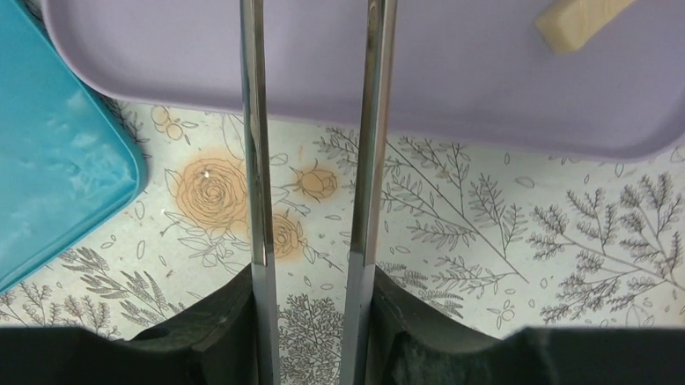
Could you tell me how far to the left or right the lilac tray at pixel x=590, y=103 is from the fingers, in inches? Right 5.4 in.
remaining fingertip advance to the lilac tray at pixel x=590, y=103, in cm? Around 8.2 cm.
